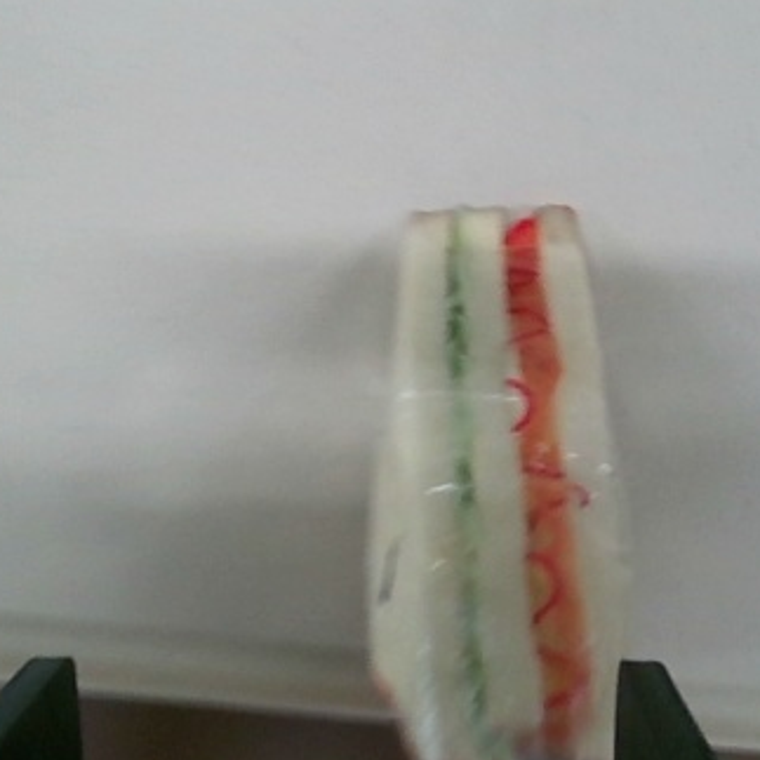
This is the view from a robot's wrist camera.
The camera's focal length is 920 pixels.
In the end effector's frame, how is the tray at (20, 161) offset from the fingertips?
0.096 m left / 0.097 m up / 0.099 m forward
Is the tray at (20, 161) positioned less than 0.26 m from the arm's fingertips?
Yes
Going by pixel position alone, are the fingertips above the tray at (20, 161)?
No
